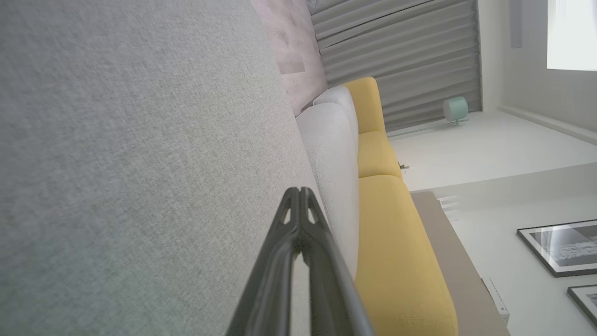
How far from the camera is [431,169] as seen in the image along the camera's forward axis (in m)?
2.156

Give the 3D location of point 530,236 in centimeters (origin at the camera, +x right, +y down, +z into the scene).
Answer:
(162.1, 41.0, 150.9)

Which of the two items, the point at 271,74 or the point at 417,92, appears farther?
the point at 417,92

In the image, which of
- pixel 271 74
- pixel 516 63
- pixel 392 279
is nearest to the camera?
pixel 271 74

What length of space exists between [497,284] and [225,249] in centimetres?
180.9

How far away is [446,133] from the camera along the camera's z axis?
2851 mm

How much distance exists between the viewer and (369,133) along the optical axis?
8.936ft

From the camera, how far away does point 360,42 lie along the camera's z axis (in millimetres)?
3171

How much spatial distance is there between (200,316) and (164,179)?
3.54 inches

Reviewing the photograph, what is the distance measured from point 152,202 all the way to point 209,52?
14.5cm

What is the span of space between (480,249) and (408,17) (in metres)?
2.962

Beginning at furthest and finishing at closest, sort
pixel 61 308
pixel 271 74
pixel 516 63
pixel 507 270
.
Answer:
pixel 516 63
pixel 507 270
pixel 271 74
pixel 61 308

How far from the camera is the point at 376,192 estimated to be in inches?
59.30

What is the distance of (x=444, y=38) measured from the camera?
2928 millimetres

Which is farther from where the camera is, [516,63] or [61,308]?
[516,63]

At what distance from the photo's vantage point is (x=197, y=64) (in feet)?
0.599

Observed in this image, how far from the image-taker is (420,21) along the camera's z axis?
2.910 m

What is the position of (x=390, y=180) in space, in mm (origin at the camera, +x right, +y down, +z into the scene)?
(644, 21, 1591)

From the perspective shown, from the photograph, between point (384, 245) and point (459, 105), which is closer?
point (384, 245)

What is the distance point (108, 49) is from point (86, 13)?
20 mm

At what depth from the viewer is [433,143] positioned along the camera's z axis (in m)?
2.681

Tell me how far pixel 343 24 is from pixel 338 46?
279mm

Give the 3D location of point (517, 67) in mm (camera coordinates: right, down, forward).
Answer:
(2687, -1351, 2631)
